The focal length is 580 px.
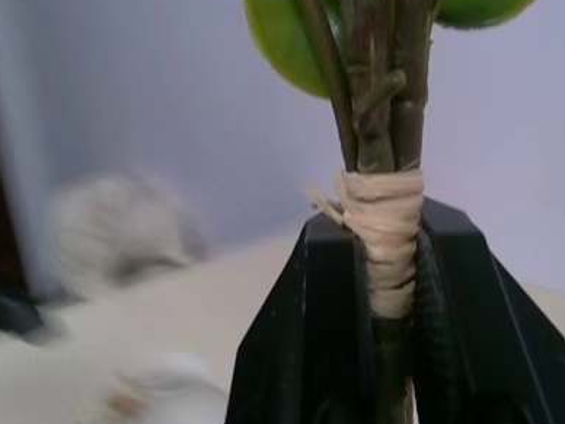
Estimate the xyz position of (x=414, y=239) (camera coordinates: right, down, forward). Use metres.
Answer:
(0.018, 0.004, 0.079)

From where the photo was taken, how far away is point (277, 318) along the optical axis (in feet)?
0.223

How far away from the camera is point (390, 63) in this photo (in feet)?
0.244

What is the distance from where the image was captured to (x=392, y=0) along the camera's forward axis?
0.072 meters

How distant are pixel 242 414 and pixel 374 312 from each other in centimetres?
2.6

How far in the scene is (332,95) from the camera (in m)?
0.078

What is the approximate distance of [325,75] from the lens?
0.078m

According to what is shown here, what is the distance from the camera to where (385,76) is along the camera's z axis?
7.4cm

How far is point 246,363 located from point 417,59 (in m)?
0.044

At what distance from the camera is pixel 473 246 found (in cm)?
7.3

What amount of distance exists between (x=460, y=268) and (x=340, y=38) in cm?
3.5

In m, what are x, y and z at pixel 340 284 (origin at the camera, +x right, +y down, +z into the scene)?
(0.007, 0.009, 0.069)

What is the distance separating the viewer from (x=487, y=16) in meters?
0.084

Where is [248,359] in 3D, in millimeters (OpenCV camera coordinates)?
(-4, 16, 66)

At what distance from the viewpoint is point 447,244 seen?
2.87 inches
